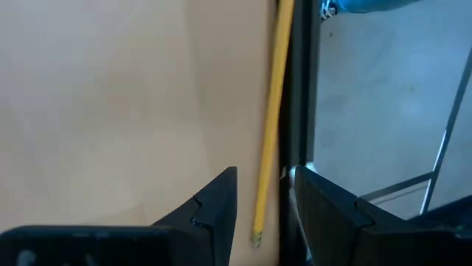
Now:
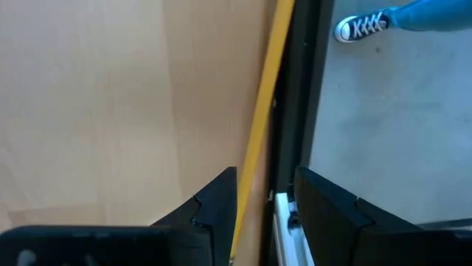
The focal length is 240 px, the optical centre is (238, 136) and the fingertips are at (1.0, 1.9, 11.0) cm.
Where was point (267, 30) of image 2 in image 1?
[273, 23]
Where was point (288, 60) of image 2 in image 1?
[291, 52]
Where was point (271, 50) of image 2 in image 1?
[278, 44]
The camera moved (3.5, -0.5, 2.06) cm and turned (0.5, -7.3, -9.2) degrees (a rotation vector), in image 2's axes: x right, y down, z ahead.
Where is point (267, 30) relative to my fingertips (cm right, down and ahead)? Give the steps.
In image 1: (273, 23)
Lens distortion: small
Corrected for the turn = (273, 23) rotated by (-0.5, 7.3, 9.2) degrees = (323, 32)
Disparity in x = 323 − 267 = 56 px
Pixels from centre = 323 − 238 = 85 px
Depth = (focal length × move right − pixels from centre × move ahead) / disparity = (240 × 3.5 − 85 × 2.06) / 56 = (840 − 175.1) / 56 = 664.9 / 56 = 11.9 cm
Right of the camera = (x − centre x) × depth / focal length = (267 − 238) × 11.9 / 240 = 1.4 cm
Down from the camera = (y − centre y) × depth / focal length = (30 − 136) × 11.9 / 240 = -5.3 cm
Offset = (right, down, depth) − fingertips = (1.4, -5.3, 11.9) − (1.0, 1.9, 11.0) = (0.4, -7.2, 0.9) cm
Between the fingers? no
